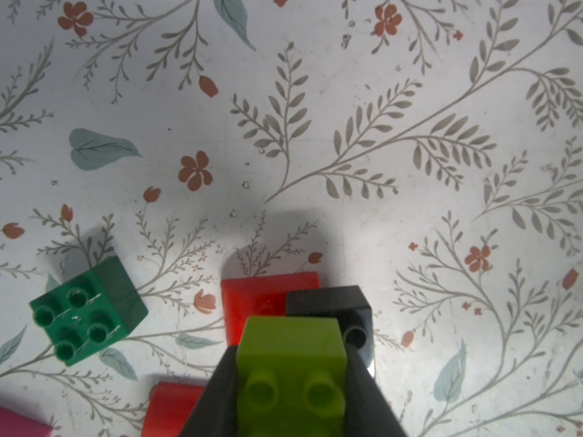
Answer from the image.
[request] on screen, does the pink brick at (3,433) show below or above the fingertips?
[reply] Below
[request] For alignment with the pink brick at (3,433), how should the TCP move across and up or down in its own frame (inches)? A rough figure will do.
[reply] Left 5 inches; down 3 inches
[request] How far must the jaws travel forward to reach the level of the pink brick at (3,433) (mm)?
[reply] Approx. 12 millimetres
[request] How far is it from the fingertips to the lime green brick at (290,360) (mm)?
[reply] Approx. 19 millimetres
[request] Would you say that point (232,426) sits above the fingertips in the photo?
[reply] No
